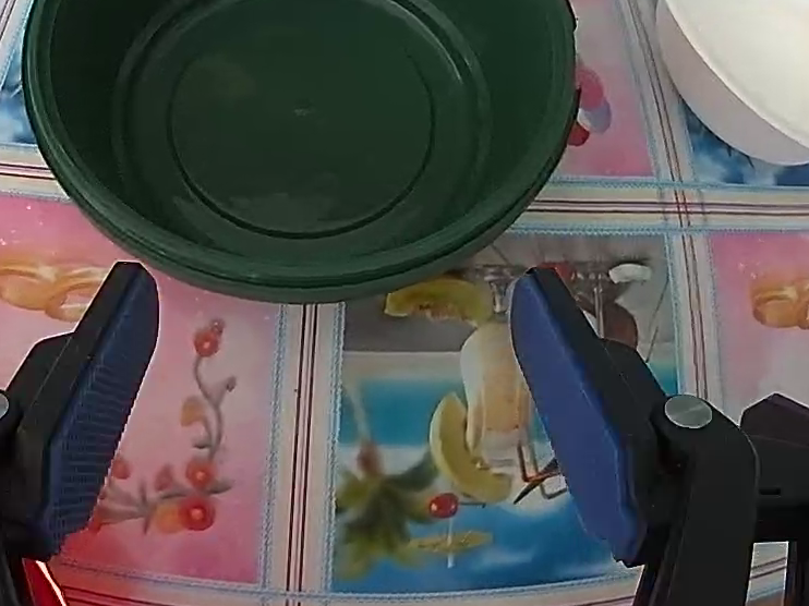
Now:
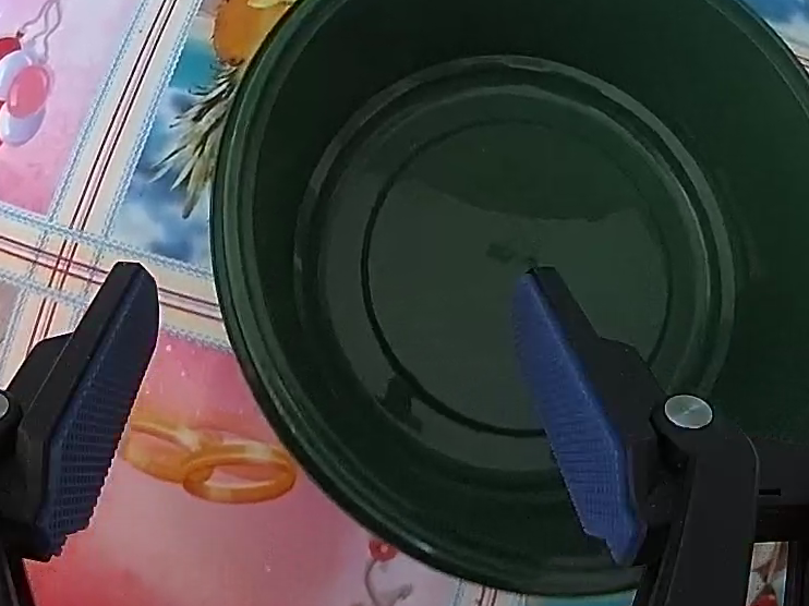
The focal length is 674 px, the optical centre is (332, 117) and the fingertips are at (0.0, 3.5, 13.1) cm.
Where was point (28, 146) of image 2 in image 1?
out of view
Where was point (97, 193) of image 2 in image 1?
out of view
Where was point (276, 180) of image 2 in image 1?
[78, 72]
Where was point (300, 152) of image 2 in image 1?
[104, 53]
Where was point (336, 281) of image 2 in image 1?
[148, 144]
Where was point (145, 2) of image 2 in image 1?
out of view
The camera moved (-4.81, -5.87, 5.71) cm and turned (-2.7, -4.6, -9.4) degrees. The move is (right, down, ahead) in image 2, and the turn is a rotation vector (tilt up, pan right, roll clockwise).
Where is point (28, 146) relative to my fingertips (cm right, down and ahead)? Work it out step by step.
Same point in image 1: out of view, so can't triangulate
Depth ~ 20.1 cm
Right of the camera ~ -9.8 cm
Down from the camera ~ 0.9 cm
Offset = (right, down, depth) - fingertips = (-9.8, 0.9, 20.1) - (0.0, 3.5, 13.1) = (-9.8, -2.6, 7.0) cm
Between the fingers? no
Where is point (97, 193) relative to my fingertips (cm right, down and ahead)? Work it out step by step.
Same point in image 1: out of view, so can't triangulate
Depth ~ 19.5 cm
Right of the camera ~ -7.1 cm
Down from the camera ~ 2.3 cm
Offset = (right, down, depth) - fingertips = (-7.1, 2.3, 19.5) - (0.0, 3.5, 13.1) = (-7.1, -1.2, 6.4) cm
Between the fingers? no
